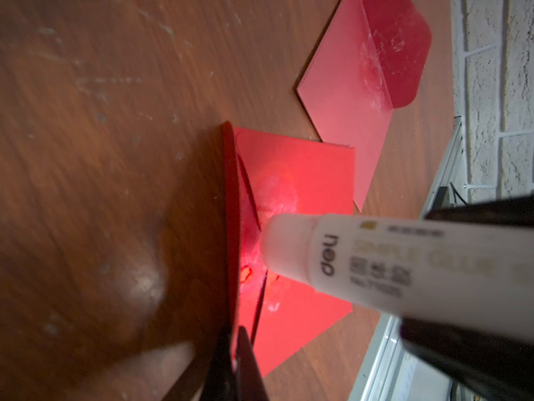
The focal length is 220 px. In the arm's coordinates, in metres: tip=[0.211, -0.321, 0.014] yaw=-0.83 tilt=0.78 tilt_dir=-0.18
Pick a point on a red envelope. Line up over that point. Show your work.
Red envelope: at (311, 171)
Going straight down, the gripper lands at: (229, 330)
Offset right in the picture ≈ 0.055 m
Offset up in the picture ≈ 0.068 m
Picture right, in the arm's axes = (cos(yaw), sin(yaw)) = (cos(-0.83), sin(-0.83)) = (0.675, -0.738)
Picture up, in the arm's axes = (-sin(yaw), cos(yaw)) = (0.738, 0.675)
Move = offset right × picture right + offset up × picture up = 0.055 × (0.675, -0.738) + 0.068 × (0.738, 0.675) = (0.087, 0.005) m
New position = tip + move = (0.211, -0.321) + (0.087, 0.005) = (0.298, -0.316) m
Length of the move = √(0.087² + 0.005²) = 0.087 m
Lined up before the move (within 0.02 m)? 0.087 ≥ 0.02, so no
